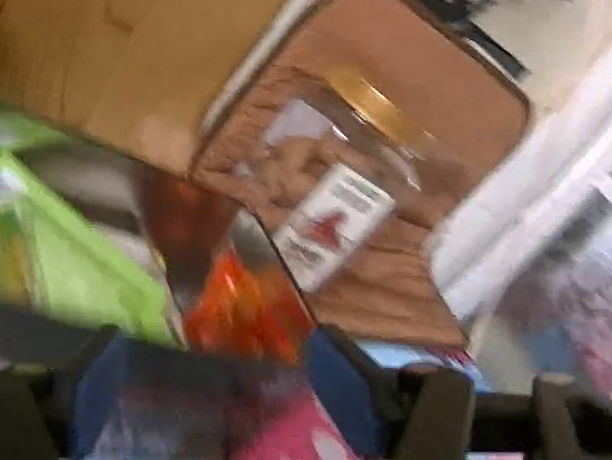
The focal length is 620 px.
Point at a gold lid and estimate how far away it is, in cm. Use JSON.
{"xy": [352, 86], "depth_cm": 39.5}
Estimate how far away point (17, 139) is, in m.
0.27
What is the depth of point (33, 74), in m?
0.38
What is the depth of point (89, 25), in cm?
37.7
